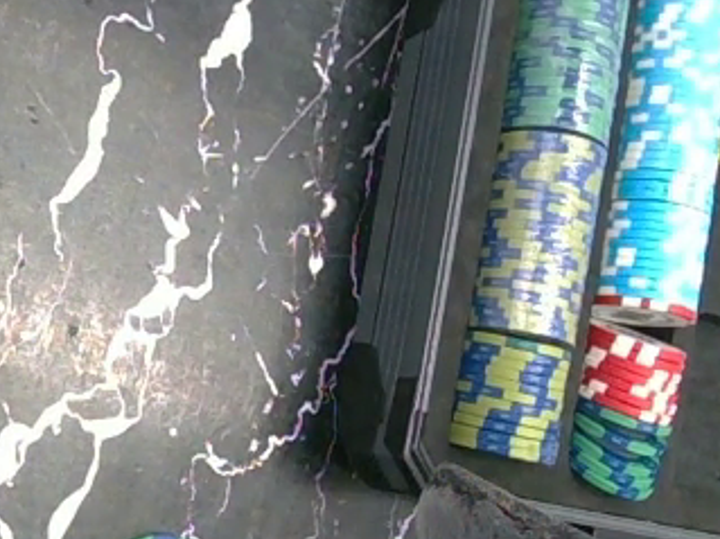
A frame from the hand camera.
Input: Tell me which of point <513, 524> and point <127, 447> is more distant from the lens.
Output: point <127, 447>
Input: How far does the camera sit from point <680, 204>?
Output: 36.5 cm
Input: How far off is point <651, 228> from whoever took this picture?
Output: 36.3 cm
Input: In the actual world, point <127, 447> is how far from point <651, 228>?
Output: 19.2 cm
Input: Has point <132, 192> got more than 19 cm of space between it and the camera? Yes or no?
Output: yes
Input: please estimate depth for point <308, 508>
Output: 35.1 cm
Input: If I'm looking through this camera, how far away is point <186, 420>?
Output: 32.6 cm
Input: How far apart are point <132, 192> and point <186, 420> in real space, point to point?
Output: 7.9 cm
